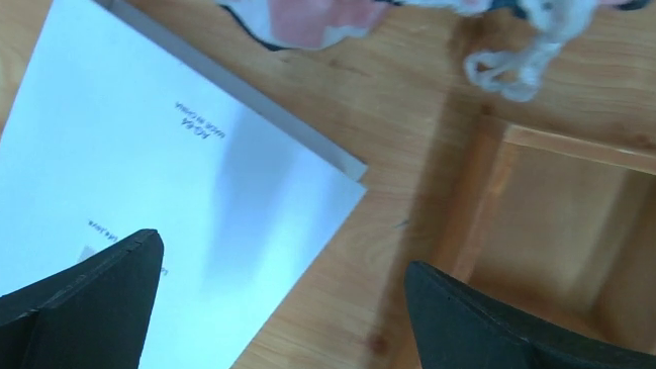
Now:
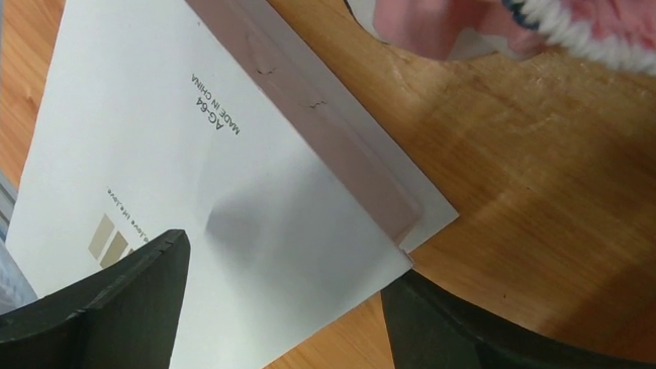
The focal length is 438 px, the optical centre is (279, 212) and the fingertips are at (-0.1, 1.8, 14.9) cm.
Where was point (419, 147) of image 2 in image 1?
[310, 114]
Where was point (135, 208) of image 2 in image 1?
[124, 229]
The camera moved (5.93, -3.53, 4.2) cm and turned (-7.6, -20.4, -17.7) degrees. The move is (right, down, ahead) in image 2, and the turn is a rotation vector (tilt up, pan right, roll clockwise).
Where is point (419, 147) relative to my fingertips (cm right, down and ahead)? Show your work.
In image 1: (310, 114)
Lens distortion: small
Without the rotation = (310, 114) rotated by (7.6, 20.4, 17.7) degrees = (525, 79)
Disparity in x = 525 - 419 = 106 px
Pixels from centre = 525 - 279 = 246 px
Depth = (focal length · move right - pixels from centre · move ahead) / disparity = (438 · 5.93 - 246 · 4.2) / 106 = (2597.34 - 1033.2) / 106 = 1564.14 / 106 = 14.8 cm
Right of the camera = (x - centre x) · depth / focal length = (419 - 279) · 14.8 / 438 = 4.7 cm
Down from the camera = (y - centre y) · depth / focal length = (147 - 212) · 14.8 / 438 = -2.2 cm
Offset = (right, down, depth) - fingertips = (4.7, -2.2, 14.8) - (-0.1, 1.8, 14.9) = (4.8, -4.0, -0.1) cm
Is that point where the fingertips would close? no
